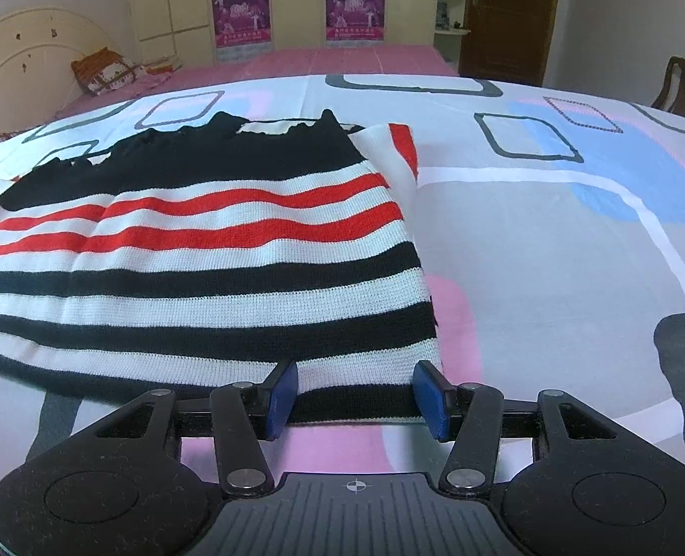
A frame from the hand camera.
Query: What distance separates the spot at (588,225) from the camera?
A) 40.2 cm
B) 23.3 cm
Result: B)
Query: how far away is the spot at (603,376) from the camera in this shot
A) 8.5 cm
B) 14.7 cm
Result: B)
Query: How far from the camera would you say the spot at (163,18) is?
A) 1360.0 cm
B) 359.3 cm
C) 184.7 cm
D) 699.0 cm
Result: C)
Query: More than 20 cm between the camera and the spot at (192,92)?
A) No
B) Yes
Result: B)
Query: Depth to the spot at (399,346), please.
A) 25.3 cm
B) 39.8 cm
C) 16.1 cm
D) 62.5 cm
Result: C)
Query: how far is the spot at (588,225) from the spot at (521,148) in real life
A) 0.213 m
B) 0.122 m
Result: B)
